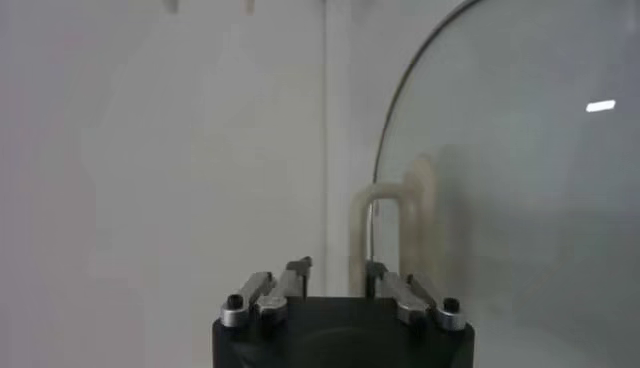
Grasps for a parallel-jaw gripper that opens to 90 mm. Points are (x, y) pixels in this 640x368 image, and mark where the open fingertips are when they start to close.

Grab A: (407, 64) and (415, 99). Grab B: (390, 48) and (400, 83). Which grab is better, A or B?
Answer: A

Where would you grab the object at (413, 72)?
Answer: [[404, 54], [424, 98]]

